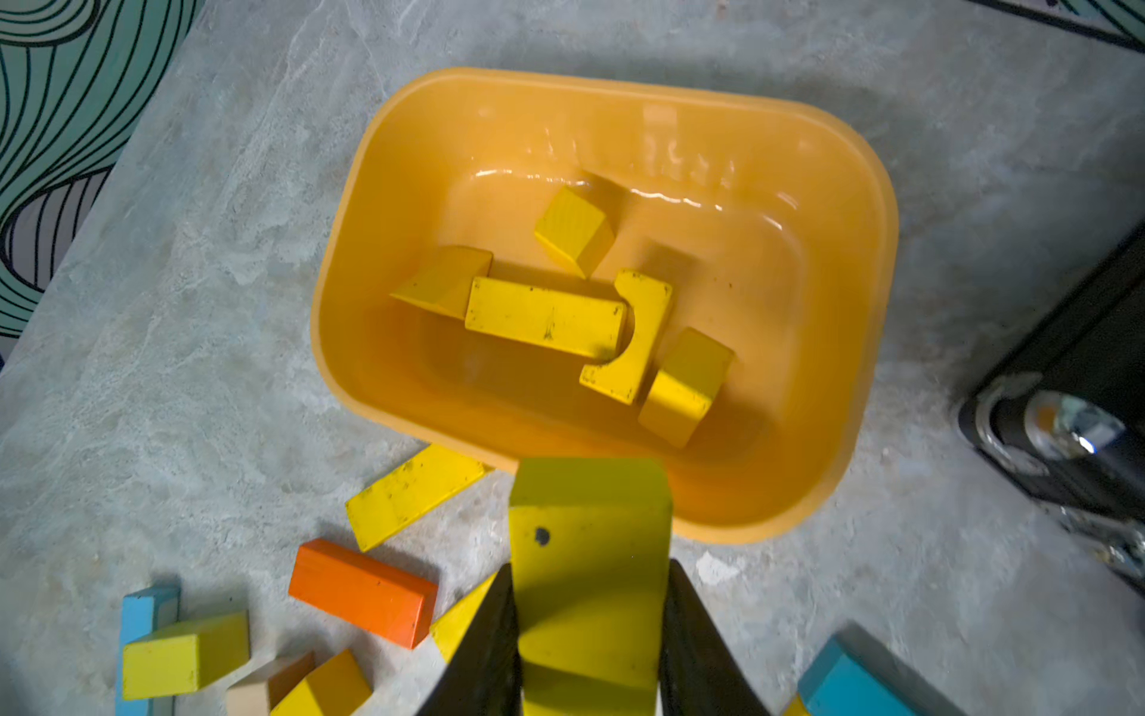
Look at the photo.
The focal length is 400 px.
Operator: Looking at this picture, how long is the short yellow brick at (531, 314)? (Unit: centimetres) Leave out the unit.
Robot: 9
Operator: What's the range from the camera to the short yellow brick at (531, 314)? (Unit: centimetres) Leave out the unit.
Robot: 22
